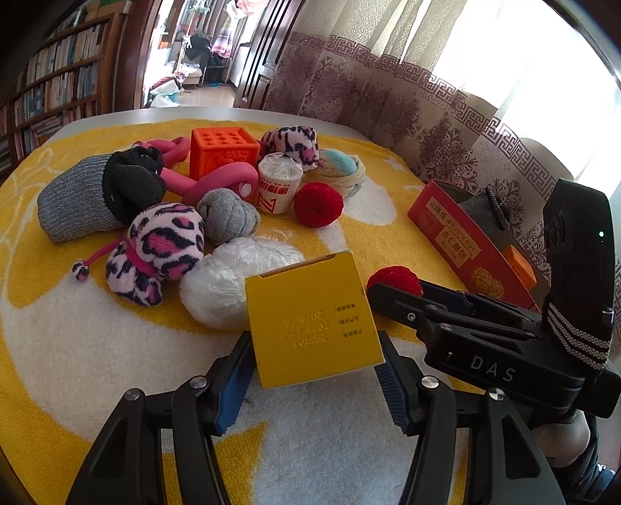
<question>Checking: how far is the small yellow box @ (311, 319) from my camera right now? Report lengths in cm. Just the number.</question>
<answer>8.8</answer>
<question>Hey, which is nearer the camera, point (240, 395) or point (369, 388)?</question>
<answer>point (240, 395)</answer>
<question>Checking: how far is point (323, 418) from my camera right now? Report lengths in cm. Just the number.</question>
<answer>10.8</answer>
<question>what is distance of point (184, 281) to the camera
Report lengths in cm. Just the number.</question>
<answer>10.2</answer>
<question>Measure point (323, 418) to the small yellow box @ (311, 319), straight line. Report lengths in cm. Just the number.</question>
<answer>6.2</answer>
